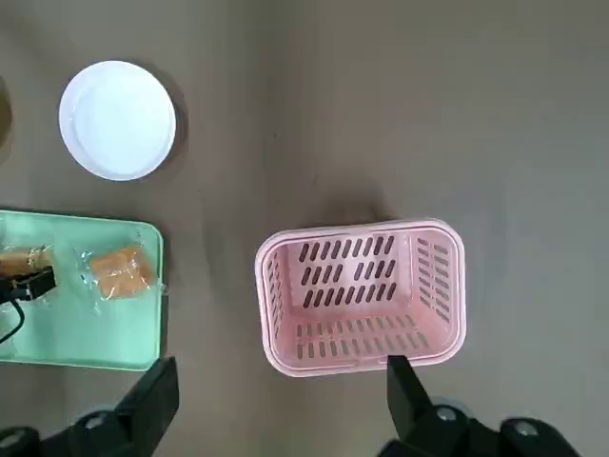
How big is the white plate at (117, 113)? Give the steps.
True size: about 18.5 cm
Opposite edges: (74, 77), (159, 163)
Size in the image = sqrt((159 - 74)^2 + (163 - 77)^2) = 121 px
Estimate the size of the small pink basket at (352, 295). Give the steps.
True size: about 27.5 cm
Opposite edges: (260, 307), (464, 288)
Size in the image = sqrt((464 - 260)^2 + (307 - 288)^2) = 205 px
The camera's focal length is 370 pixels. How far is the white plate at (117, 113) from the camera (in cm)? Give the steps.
Depth = focal length * true size / size in the image = 370 * 18.5 / 121 = 56.6 cm
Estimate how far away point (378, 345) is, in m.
0.55
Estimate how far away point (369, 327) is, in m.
0.60
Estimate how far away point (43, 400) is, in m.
0.66
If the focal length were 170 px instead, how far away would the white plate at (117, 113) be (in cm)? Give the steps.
Depth = focal length * true size / size in the image = 170 * 18.5 / 121 = 26.0 cm
